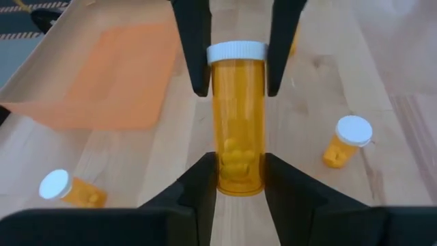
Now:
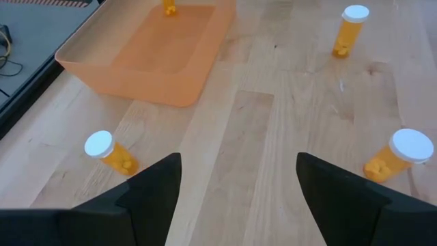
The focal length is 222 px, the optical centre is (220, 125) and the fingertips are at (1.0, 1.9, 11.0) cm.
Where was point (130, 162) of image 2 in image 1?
[97, 195]
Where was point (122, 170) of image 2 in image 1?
[88, 205]
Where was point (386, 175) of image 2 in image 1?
[342, 161]
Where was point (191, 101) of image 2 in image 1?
[152, 121]
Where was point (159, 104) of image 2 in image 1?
[120, 130]
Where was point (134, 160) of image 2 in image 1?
[101, 192]
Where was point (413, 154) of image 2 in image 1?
[357, 138]
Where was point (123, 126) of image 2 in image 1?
[85, 159]
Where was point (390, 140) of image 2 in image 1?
[336, 129]
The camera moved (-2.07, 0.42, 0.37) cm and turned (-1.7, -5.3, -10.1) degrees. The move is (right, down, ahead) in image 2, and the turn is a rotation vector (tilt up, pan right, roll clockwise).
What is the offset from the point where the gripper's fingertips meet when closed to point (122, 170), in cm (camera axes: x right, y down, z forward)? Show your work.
Match in image 1: (88, 205)
Lens distortion: small, but the point shifts too little to triangulate reliably
Depth by eye: about 23.6 cm
Right of the camera = (x - centre x) * depth / focal length = (122 - 220) * 23.6 / 222 = -10.4 cm
Down from the camera = (y - centre y) * depth / focal length = (170 - 125) * 23.6 / 222 = 4.8 cm
Offset = (right, down, depth) - fingertips = (-10.4, 4.8, 23.6) - (1.0, 1.9, 11.0) = (-11.4, 2.9, 12.6) cm
Would closing now pinch that exact spot? no
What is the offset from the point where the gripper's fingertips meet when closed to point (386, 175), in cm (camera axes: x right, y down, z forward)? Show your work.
Match in image 1: (342, 161)
Lens distortion: small
Without the rotation = (342, 161) rotated by (1.7, 5.3, 10.1) degrees = (361, 180)
Parallax in x = 361 - 386 = -25 px
Pixels from centre = 361 - 220 = 141 px
Depth = (focal length * move right - pixels from centre * move ahead) / parallax = (222 * (-2.07) - 141 * 0.37) / (-25) = (-459.54 - 52.17) / (-25) = -511.71 / (-25) = 20.5 cm
Right of the camera: about 15.5 cm
Down from the camera: about 4.7 cm
Offset = (right, down, depth) - fingertips = (15.5, 4.7, 20.5) - (1.0, 1.9, 11.0) = (14.5, 2.8, 9.5) cm
Would closing now pinch that exact spot? no
